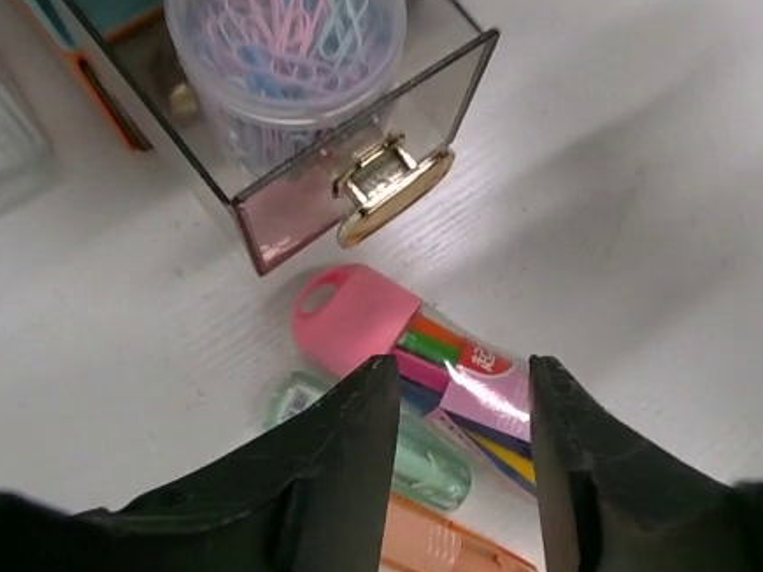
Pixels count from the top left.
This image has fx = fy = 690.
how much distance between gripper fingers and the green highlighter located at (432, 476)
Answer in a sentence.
Distance is 5 inches.
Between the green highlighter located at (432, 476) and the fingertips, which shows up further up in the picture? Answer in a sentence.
In the picture, the fingertips appear further up.
